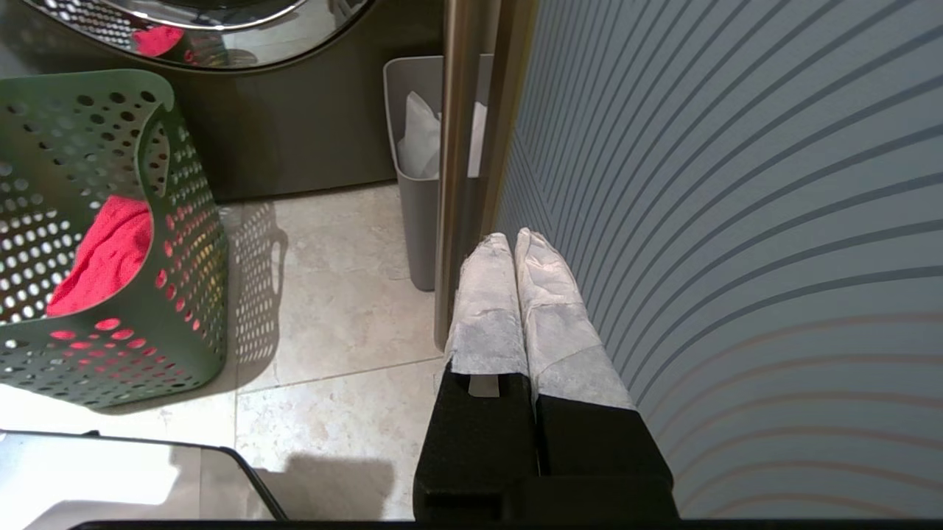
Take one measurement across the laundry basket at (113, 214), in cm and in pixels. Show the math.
Real span ≈ 46.1 cm
Edges: (113, 71), (113, 404)
Apparent span = 404 − 71 = 333 px
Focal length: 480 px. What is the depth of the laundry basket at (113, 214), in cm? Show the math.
Depth = focal length × real span ÷ apparent span = 480 × 46.1 ÷ 333 = 66.5 cm
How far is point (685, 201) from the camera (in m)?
0.227
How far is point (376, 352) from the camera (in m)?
0.774
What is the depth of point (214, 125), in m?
0.757
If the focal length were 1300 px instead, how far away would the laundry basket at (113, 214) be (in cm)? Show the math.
Depth = focal length × real span ÷ apparent span = 1300 × 46.1 ÷ 333 = 180.0 cm
